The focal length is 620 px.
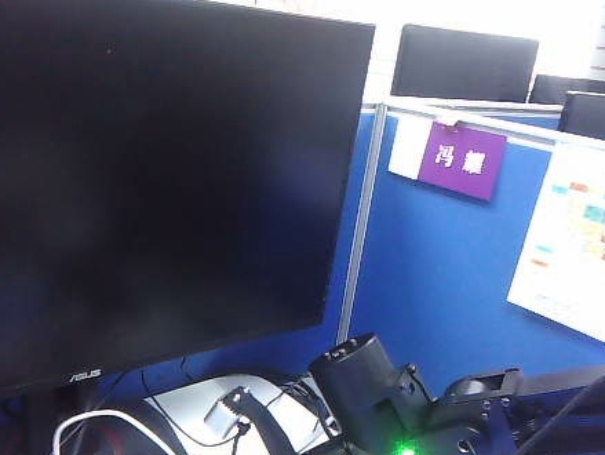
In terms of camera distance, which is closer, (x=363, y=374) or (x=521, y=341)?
(x=363, y=374)

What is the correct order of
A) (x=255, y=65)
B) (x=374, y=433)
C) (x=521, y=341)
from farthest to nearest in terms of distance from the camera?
(x=521, y=341) → (x=255, y=65) → (x=374, y=433)

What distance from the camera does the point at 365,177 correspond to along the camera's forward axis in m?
0.966

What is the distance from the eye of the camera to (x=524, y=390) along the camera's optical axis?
45.1 cm

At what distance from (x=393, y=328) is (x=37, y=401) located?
54.2 centimetres

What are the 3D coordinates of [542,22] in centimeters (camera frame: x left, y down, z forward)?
(-88.8, -76.1, 242.9)

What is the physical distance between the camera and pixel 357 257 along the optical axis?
1010 mm

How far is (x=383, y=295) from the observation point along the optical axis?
3.224ft

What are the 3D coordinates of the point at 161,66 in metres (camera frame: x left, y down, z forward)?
(0.119, -0.136, 0.528)

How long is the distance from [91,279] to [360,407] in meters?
0.264

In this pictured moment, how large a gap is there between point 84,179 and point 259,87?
0.188 metres

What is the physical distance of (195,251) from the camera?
61.7cm

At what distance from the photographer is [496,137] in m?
0.801

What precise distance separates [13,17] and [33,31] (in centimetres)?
1.7

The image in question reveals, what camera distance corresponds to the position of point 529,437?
445 mm

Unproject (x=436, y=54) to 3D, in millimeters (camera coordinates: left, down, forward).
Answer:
(-286, -372, 1384)

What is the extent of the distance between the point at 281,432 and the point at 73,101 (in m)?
0.310

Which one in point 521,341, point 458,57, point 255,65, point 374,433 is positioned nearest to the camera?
point 374,433

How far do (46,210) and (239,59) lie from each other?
0.714 feet

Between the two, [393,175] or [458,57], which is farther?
[458,57]

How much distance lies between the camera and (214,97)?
1.869ft

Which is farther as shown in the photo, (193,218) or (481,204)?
(481,204)

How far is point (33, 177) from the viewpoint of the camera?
0.492m
